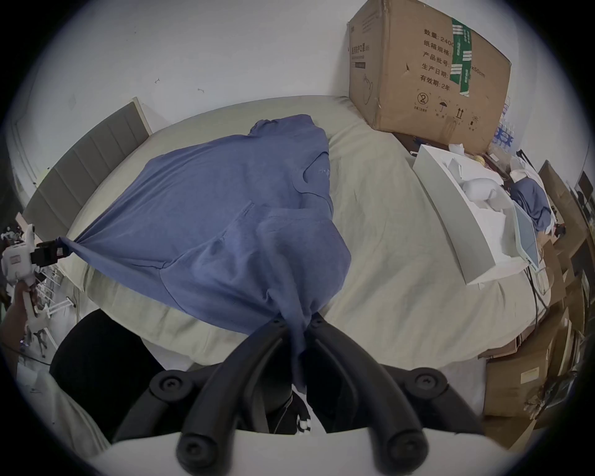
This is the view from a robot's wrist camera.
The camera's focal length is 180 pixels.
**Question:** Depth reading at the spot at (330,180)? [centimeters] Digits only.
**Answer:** 30.2

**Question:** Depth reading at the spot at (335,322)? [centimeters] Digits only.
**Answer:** 17.1

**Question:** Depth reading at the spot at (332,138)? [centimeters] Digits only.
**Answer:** 40.3

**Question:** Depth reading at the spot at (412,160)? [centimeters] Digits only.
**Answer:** 34.3

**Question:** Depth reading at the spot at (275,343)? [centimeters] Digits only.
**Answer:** 7.3

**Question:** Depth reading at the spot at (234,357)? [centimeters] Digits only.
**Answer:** 6.0

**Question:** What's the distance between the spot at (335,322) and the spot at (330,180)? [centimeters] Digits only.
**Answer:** 23.4

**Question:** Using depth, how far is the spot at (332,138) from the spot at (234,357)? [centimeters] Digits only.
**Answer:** 47.4

